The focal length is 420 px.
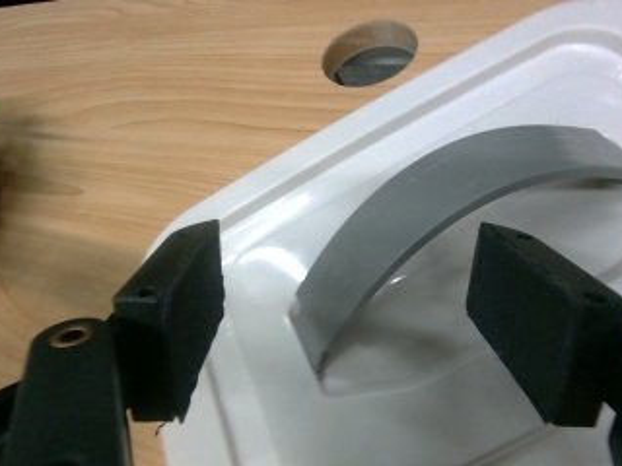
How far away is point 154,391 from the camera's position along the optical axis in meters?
0.072

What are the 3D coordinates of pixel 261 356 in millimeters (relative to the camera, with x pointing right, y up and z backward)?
(-18, -46, -156)

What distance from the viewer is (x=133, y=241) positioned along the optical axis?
0.204 meters

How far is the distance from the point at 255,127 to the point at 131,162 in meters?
0.075

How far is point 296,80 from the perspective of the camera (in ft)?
0.738

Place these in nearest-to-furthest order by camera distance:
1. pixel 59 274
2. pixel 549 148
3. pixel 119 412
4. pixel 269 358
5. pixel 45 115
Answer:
1. pixel 119 412
2. pixel 549 148
3. pixel 269 358
4. pixel 59 274
5. pixel 45 115

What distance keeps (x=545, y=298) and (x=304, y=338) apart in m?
0.083

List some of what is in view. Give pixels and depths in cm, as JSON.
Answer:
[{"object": "grey arched handle", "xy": [446, 199], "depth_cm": 11.1}]

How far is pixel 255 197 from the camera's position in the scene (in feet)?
0.595

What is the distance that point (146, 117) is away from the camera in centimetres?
25.0

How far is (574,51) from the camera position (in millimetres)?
179

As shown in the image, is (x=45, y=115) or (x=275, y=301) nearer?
(x=275, y=301)

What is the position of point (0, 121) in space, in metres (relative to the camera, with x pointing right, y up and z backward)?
(-0.227, 0.082, -0.303)

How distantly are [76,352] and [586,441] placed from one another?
0.337 feet

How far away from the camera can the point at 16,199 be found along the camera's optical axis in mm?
250

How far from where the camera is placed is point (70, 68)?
31.0 centimetres

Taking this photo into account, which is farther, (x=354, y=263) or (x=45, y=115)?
(x=45, y=115)

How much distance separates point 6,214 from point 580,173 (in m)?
0.285
